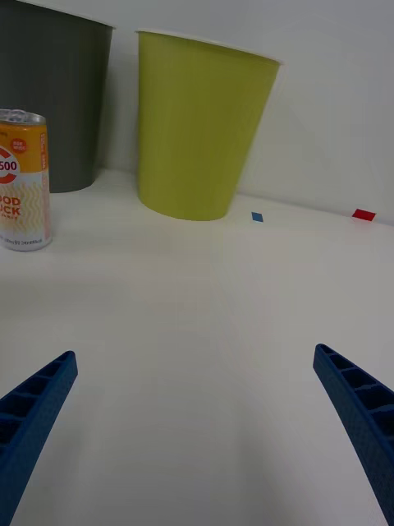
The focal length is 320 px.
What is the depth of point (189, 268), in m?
0.385
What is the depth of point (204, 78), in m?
0.381
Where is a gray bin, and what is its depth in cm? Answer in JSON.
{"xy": [51, 99], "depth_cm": 41.5}
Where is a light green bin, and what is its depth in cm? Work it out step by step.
Position in the image: (201, 127)
Edge pixels: (171, 216), (210, 43)
Apparent size = sqrt((210 - 171)**2 + (216 - 43)**2) = 177 px
Real size ~ 22.8 cm
Depth = focal length * real size / apparent size = 320 * 22.8 / 177 = 41.2 cm
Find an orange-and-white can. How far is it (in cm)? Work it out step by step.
Position in the image: (22, 181)
Edge pixels: (25, 111), (25, 251)
Apparent size = 251 - 111 = 140 px
Real size ~ 14.0 cm
Depth = focal length * real size / apparent size = 320 * 14.0 / 140 = 32.0 cm
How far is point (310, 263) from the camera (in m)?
0.457
